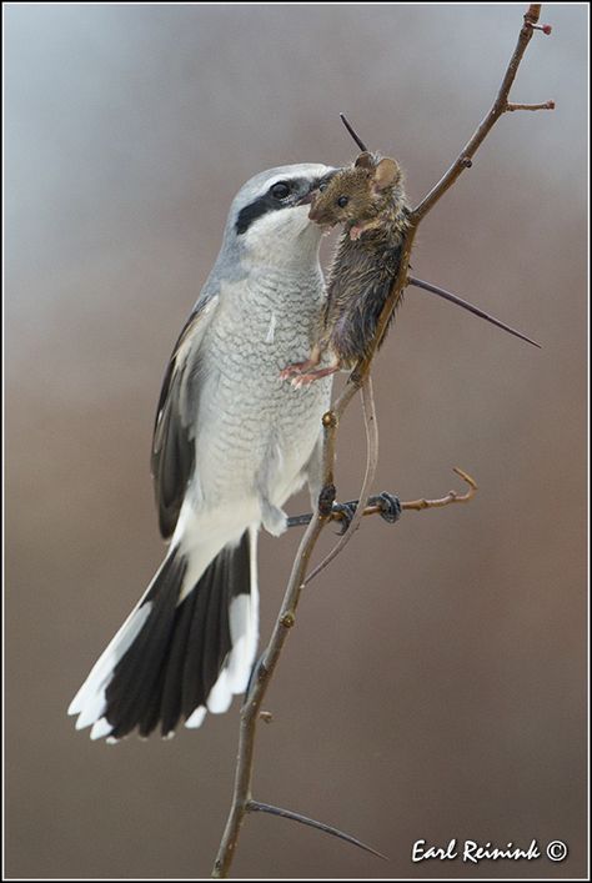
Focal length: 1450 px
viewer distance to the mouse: 55.6 cm.
